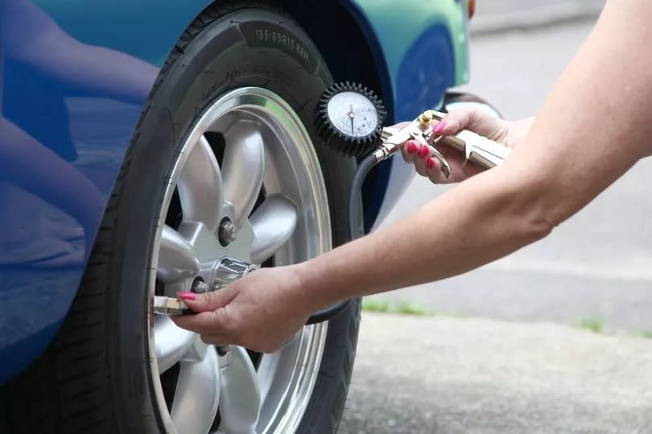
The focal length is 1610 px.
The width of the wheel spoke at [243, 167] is 0.05 m.
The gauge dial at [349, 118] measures 0.08 m across.
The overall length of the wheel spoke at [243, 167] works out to 0.12 m.
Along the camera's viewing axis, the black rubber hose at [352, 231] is 1.61 m out.
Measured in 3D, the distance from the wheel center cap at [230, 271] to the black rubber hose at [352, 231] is 0.24 m.
